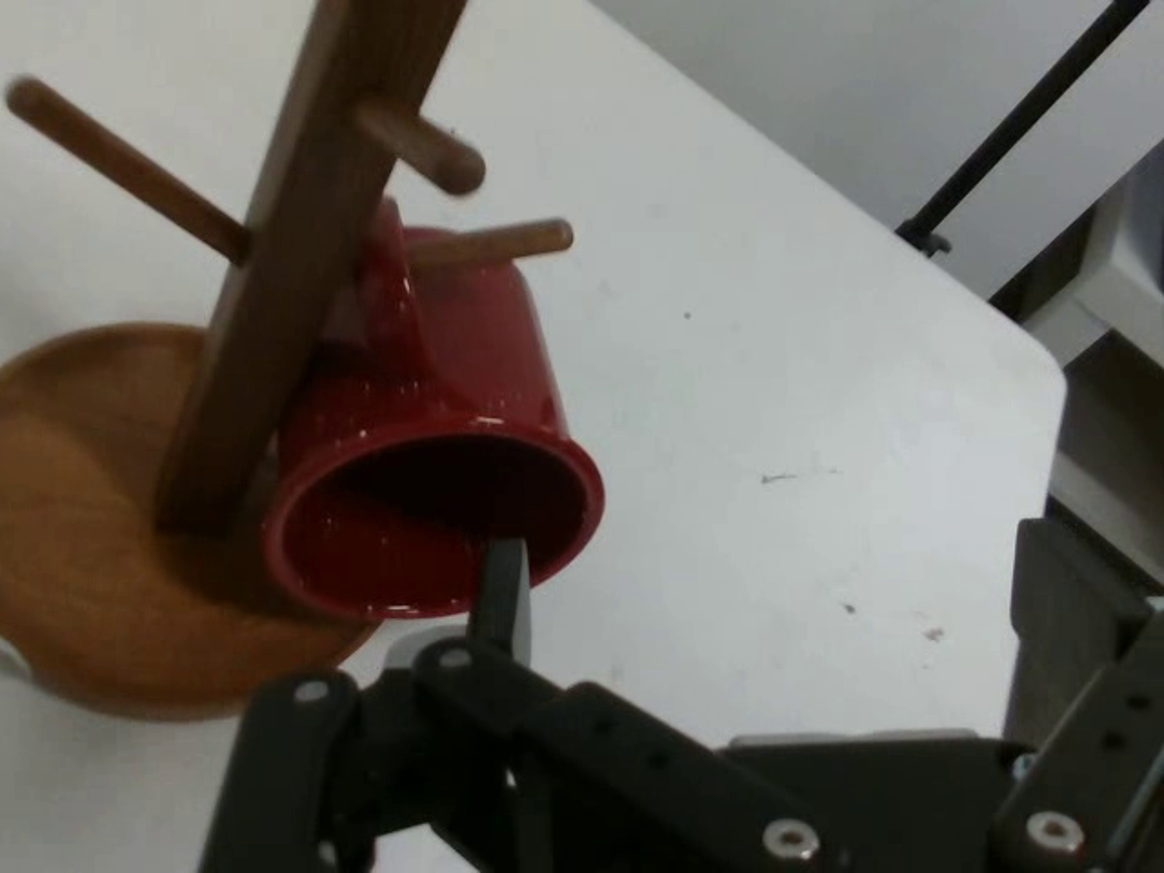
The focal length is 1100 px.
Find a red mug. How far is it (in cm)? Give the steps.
Pixel: (410, 499)
Edges: (372, 617), (525, 287)
Size in pixels = √((525 − 372)² + (617 − 287)²) = 364 px
Actual size ≈ 11.5 cm
Depth = focal length × actual size / size in pixels = 1100 × 11.5 / 364 = 34.8 cm
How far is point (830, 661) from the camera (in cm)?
46.5
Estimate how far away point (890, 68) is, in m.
1.040
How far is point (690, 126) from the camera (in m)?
0.687
